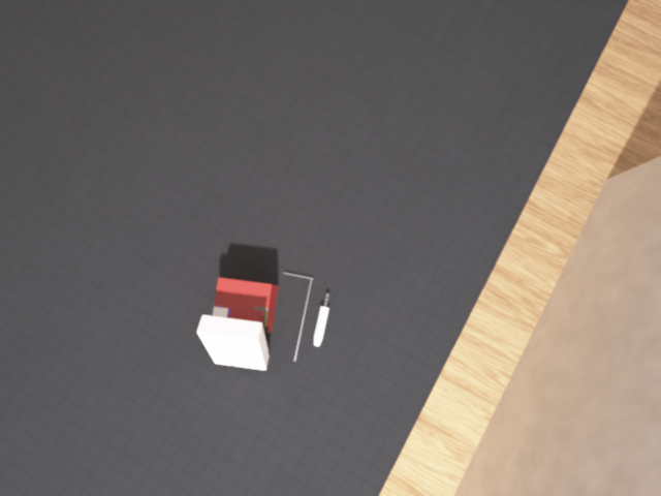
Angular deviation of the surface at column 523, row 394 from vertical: 0°
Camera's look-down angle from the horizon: 83°
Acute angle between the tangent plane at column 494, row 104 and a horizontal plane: 0°
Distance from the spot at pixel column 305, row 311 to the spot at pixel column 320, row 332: 0.026 meters
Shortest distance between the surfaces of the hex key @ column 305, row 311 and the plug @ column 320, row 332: 0.013 meters
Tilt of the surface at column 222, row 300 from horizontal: 0°
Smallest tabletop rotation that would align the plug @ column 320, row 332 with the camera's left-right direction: 78°
